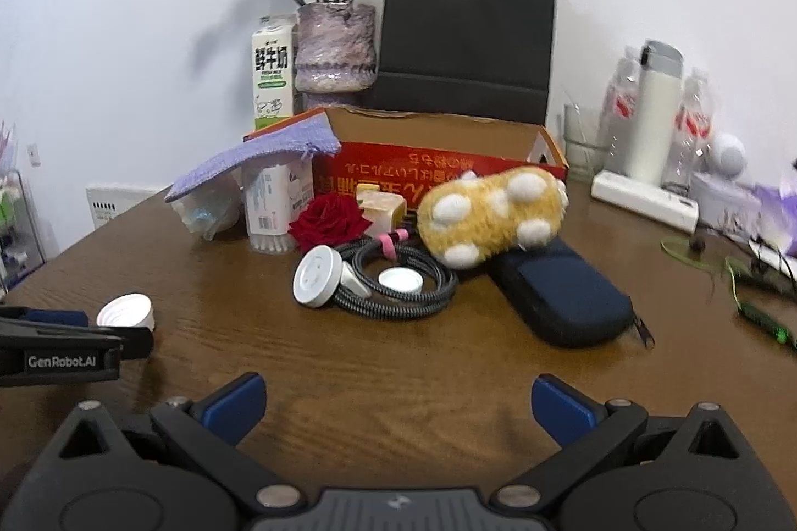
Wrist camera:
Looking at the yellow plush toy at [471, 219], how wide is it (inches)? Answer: Maybe 2.0 inches.
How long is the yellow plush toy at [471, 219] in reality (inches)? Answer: Somewhere around 4.1 inches.
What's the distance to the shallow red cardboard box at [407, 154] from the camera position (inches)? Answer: The shallow red cardboard box at [407, 154] sits about 14.5 inches away.
